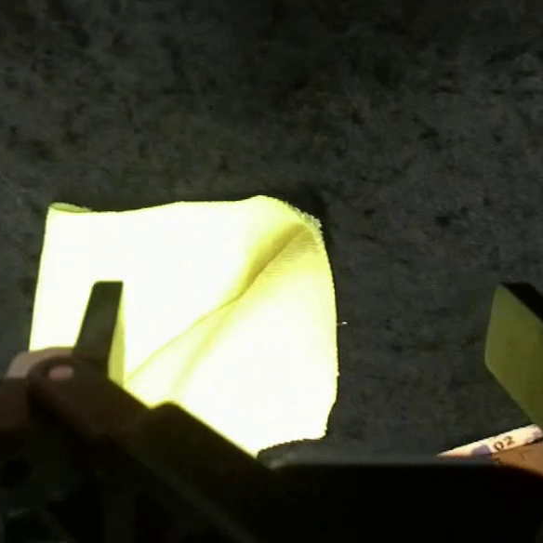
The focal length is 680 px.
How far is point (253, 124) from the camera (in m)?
0.31
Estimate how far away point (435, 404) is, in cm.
37.9
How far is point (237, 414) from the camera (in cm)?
33.3
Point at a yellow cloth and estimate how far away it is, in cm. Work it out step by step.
Location: (226, 339)
Opposite edges: (32, 333), (336, 322)
Apparent size = sqrt((336 - 32)**2 + (333 - 322)**2) = 304 px
Actual size ~ 15.0 cm
Depth = focal length * actual size / apparent size = 680 * 15.0 / 304 = 33.6 cm
